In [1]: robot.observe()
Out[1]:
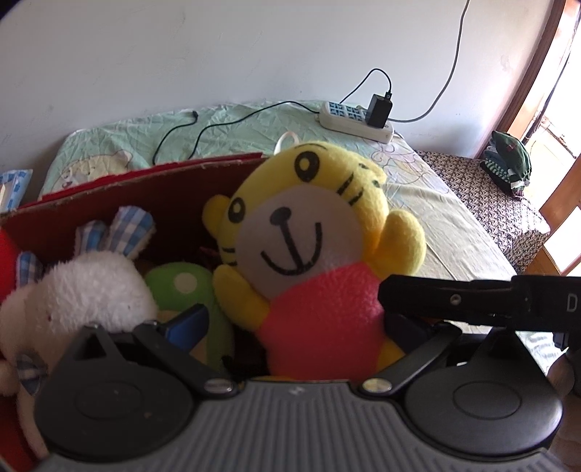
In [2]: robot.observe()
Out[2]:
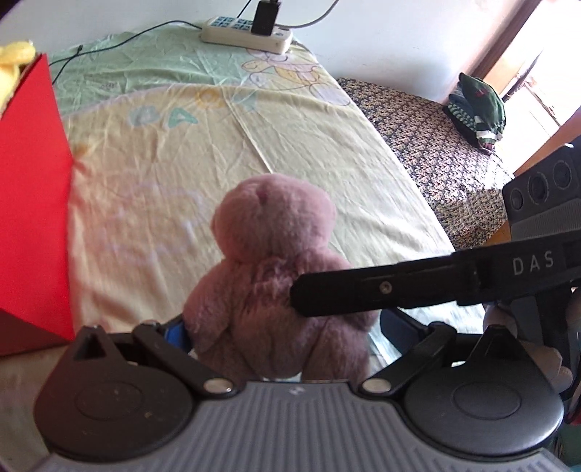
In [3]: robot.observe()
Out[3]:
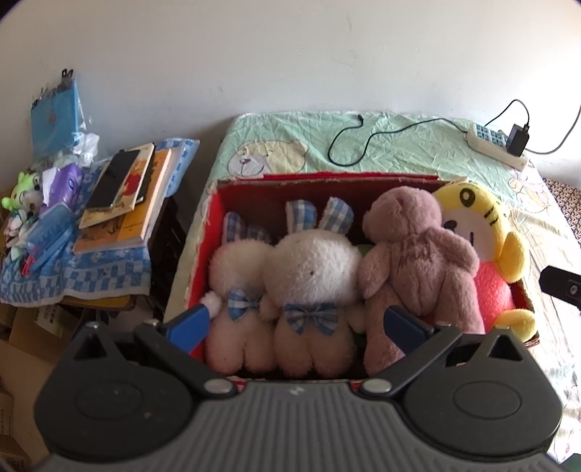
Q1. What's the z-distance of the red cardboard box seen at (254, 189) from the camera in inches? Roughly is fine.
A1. 10 inches.

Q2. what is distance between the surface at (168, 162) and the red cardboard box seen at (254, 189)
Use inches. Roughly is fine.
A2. 14 inches.

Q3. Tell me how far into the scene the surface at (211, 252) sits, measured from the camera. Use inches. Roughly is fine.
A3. 9 inches.

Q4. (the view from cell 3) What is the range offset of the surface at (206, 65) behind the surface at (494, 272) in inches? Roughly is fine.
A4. 12 inches.

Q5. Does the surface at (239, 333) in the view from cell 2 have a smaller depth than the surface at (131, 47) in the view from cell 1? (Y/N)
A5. Y.

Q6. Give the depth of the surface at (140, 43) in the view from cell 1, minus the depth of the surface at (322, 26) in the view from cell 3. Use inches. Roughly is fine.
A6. -4 inches.

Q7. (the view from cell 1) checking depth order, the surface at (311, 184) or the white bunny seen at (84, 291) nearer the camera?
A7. The white bunny seen at (84, 291).

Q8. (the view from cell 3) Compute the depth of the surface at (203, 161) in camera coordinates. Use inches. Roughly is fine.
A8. 28 inches.

